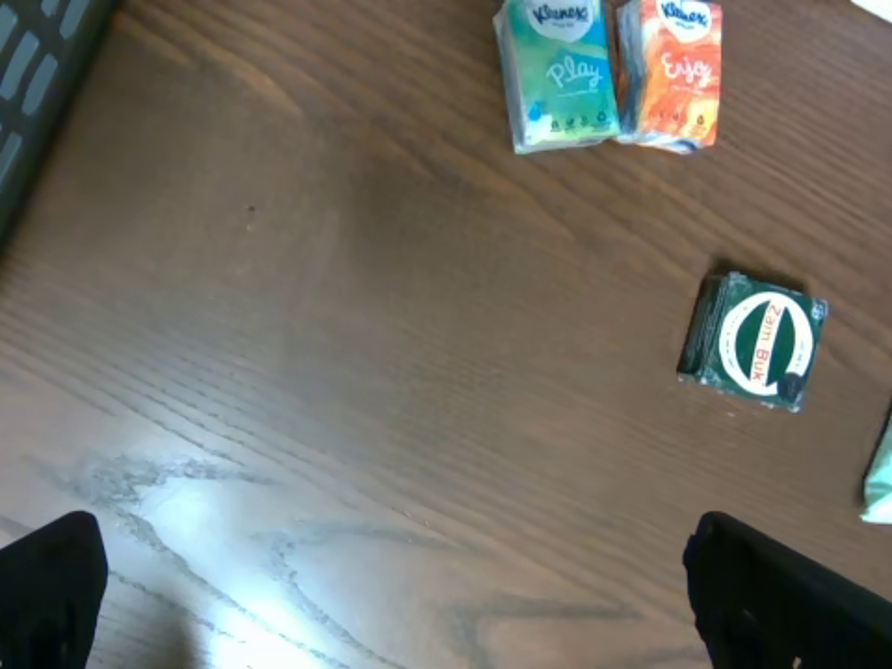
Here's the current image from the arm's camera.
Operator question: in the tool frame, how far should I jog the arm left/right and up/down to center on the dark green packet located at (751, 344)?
It's 19.5 cm to the right and 7.5 cm down in the gripper's frame.
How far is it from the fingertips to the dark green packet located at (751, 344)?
Estimated at 30.2 cm.
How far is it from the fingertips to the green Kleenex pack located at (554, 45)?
Estimated at 28.3 cm.
